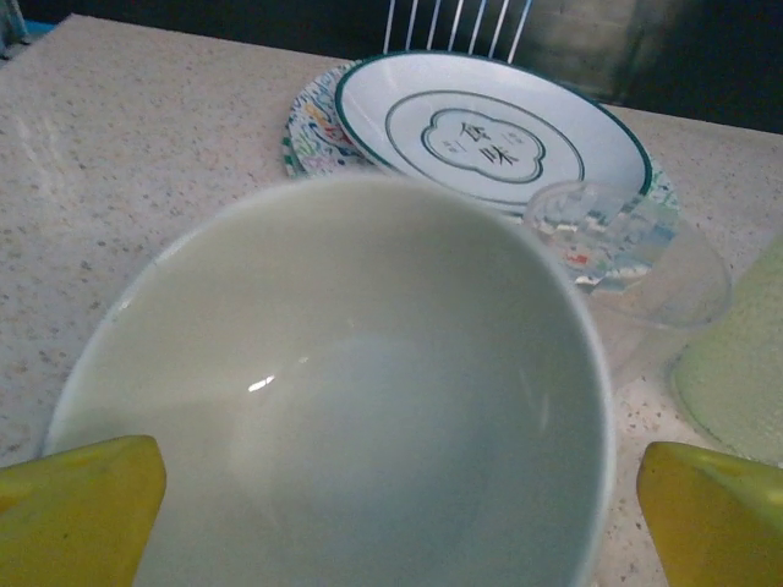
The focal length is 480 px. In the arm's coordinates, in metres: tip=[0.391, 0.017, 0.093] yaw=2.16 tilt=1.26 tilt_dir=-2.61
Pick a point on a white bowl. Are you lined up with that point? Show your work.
White bowl: at (360, 367)
Going straight down, the gripper lands at: (374, 522)
Gap right in the picture ≈ -0.007 m
Gap up in the picture ≈ 0.036 m
Picture right, in the arm's axes = (cos(yaw), sin(yaw)) = (cos(2.16), sin(2.16)) = (-0.556, 0.831)
Picture up, in the arm's axes = (-sin(yaw), cos(yaw)) = (-0.831, -0.556)
Move = gap right × picture right + gap up × picture up = -0.007 × (-0.556, 0.831) + 0.036 × (-0.831, -0.556) = (-0.026, -0.026) m
Goal = tip + move = (0.391, 0.017) + (-0.026, -0.026) = (0.365, -0.009) m
Distance to move = √((-0.026)² + (-0.026)²) = 0.037 m
Lined up (within 0.02 m)? 0.037 ≥ 0.02, so no
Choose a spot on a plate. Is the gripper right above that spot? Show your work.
Plate: at (477, 125)
Going straight down, the gripper lands at: (374, 522)
Gap right in the picture ≈ 0.064 m
Gap up in the picture ≈ 0.274 m
Picture right, in the arm's axes = (cos(yaw), sin(yaw)) = (cos(2.16), sin(2.16)) = (-0.556, 0.831)
Picture up, in the arm's axes = (-sin(yaw), cos(yaw)) = (-0.831, -0.556)
Move = gap right × picture right + gap up × picture up = 0.064 × (-0.556, 0.831) + 0.274 × (-0.831, -0.556) = (-0.263, -0.099) m
Goal = tip + move = (0.391, 0.017) + (-0.263, -0.099) = (0.128, -0.082) m
Distance to move = √((-0.263)² + (-0.099)²) = 0.281 m
Lined up (within 0.02 m)? 0.281 ≥ 0.02, so no
